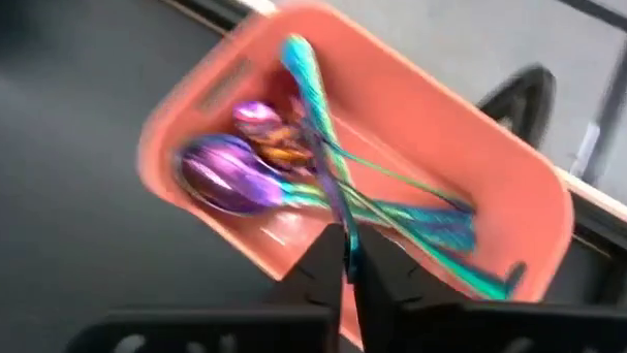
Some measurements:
Query: From the viewpoint of this shot, is point (239, 98) under 29 centimeters away? Return JSON.
Result: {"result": true}
Query: From the viewpoint of this shot, is point (438, 194) under 9.8 centimeters away? Return JSON.
Result: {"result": false}
Query: From the viewpoint of this shot, is point (108, 216) under 33 centimeters away? Return JSON.
Result: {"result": true}
Query: From the viewpoint of this shot, is point (596, 30) under 60 centimeters away? Return JSON.
Result: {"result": false}
Query: From the viewpoint of this shot, is point (44, 163) under 11 centimeters away? Return JSON.
Result: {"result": false}
